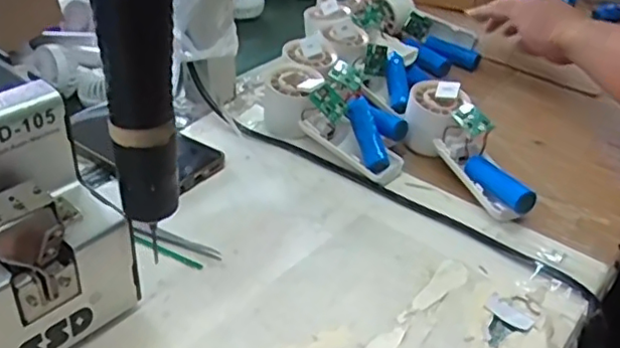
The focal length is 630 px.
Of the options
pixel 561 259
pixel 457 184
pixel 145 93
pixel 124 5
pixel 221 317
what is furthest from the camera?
pixel 457 184

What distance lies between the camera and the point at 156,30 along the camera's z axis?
0.310 metres

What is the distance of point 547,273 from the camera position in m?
0.469

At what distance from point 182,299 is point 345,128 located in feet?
0.767

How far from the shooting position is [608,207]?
21.74 inches

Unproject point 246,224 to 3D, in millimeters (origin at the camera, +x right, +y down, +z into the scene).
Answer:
(-52, 42, 512)

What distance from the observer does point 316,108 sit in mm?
580

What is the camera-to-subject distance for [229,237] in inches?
19.47

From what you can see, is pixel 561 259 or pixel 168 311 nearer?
pixel 168 311

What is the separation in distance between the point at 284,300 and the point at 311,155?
18.1 centimetres

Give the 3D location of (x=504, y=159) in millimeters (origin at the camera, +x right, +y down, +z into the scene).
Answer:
(188, -14, 605)

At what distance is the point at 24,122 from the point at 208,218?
0.182m

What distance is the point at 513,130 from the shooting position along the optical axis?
646 millimetres

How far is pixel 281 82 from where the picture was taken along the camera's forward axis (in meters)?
0.599

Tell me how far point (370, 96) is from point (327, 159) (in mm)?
109

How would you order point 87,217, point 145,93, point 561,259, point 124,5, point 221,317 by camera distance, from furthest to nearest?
point 561,259, point 221,317, point 87,217, point 145,93, point 124,5

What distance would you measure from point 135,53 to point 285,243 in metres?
0.228

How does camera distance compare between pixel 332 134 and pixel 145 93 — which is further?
pixel 332 134

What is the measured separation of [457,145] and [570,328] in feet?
0.630

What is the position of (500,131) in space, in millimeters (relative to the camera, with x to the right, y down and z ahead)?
(193, -43, 633)

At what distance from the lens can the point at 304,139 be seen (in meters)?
0.597

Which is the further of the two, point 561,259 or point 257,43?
point 257,43

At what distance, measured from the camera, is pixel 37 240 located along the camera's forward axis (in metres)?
0.355
